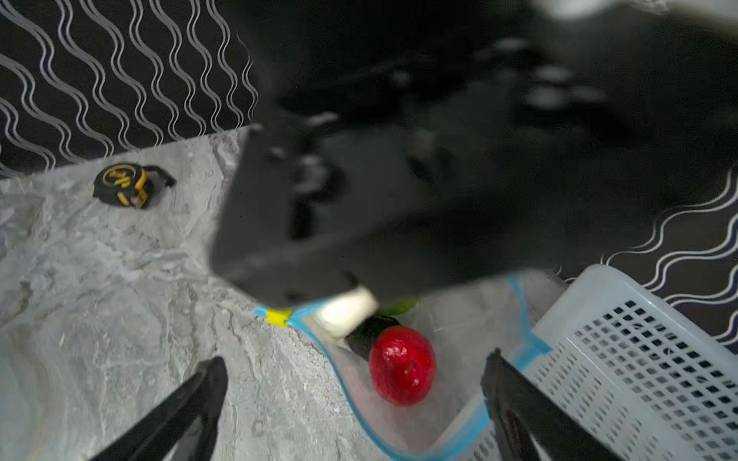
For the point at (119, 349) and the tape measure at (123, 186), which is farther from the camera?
tape measure at (123, 186)
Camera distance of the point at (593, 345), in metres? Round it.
0.33
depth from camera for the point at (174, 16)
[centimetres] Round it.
43
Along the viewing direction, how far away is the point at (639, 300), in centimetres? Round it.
29
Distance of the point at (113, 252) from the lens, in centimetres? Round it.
34
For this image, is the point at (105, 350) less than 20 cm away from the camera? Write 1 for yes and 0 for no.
0
